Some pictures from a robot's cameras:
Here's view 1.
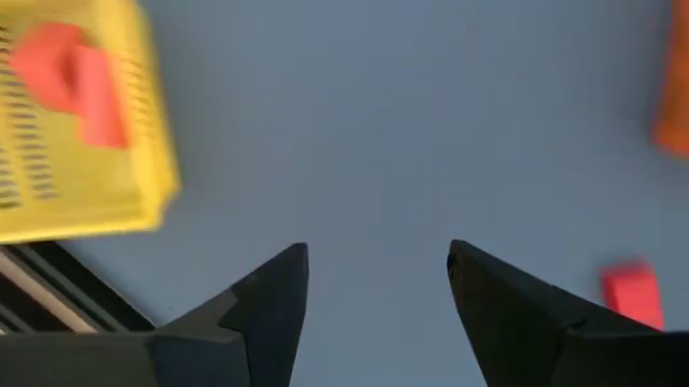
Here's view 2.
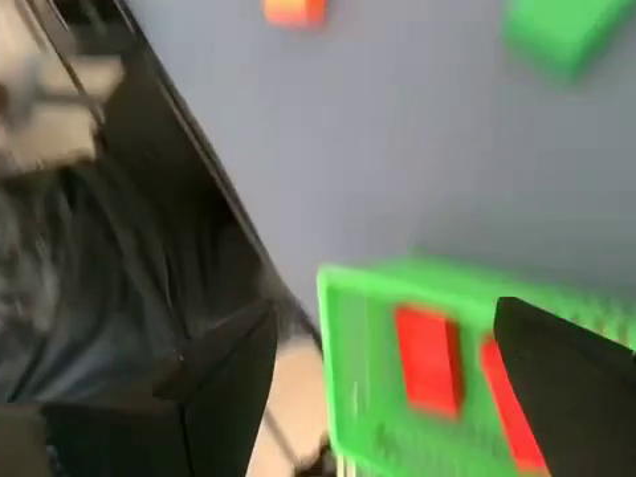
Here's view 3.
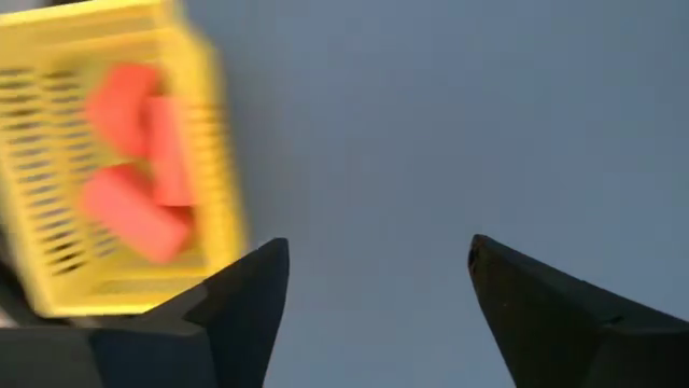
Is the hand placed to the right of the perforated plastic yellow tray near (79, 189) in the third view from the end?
yes

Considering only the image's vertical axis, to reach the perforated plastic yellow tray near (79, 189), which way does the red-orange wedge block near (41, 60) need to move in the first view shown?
down

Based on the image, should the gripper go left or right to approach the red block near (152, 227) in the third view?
left

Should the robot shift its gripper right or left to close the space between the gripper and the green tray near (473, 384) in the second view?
right

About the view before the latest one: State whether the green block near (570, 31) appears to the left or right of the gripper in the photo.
right

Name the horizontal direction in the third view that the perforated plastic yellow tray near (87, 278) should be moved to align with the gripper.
right

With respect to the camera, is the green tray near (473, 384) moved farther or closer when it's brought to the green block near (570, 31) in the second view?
closer

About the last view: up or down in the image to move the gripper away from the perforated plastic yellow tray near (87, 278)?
up

